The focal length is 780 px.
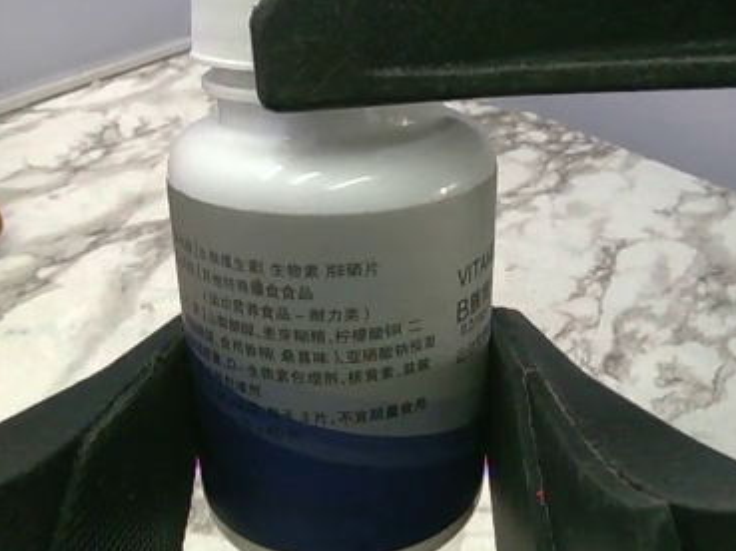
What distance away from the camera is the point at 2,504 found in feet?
0.222

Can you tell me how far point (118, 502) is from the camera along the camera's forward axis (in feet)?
0.315

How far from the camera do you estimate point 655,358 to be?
1.700ft

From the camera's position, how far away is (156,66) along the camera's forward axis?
800 mm

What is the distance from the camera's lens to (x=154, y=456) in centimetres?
11.1

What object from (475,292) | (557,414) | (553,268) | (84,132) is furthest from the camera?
(84,132)

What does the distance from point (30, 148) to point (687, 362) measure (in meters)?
0.538

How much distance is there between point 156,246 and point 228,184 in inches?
18.81

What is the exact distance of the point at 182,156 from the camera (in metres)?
0.110

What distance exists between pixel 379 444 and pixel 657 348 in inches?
18.02

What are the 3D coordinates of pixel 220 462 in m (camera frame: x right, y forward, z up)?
(-0.023, 0.124, -0.029)

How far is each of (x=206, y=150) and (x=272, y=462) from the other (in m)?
0.046

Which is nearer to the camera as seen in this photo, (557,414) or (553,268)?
(557,414)

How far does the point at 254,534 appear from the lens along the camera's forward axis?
0.406 ft

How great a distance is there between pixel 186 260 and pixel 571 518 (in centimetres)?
6.3

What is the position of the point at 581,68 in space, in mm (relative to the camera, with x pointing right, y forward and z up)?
(25, 88, 24)

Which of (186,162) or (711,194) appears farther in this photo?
(711,194)

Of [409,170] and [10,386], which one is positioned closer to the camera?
[409,170]

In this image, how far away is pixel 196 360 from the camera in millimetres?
122

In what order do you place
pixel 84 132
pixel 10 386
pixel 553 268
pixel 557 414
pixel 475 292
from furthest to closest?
1. pixel 84 132
2. pixel 553 268
3. pixel 10 386
4. pixel 475 292
5. pixel 557 414

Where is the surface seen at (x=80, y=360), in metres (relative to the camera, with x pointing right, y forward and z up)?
(-0.171, 0.471, -0.050)

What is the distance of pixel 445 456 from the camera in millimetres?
120

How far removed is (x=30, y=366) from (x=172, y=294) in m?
0.100
